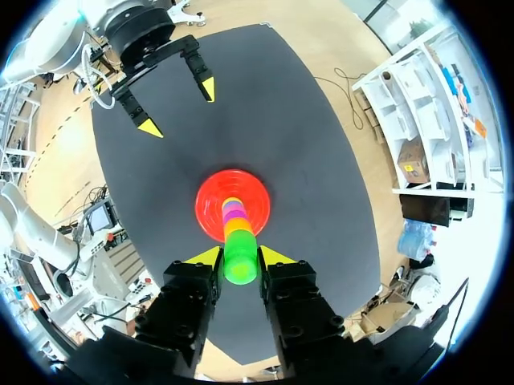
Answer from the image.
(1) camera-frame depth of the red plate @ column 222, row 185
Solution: 14.3 inches
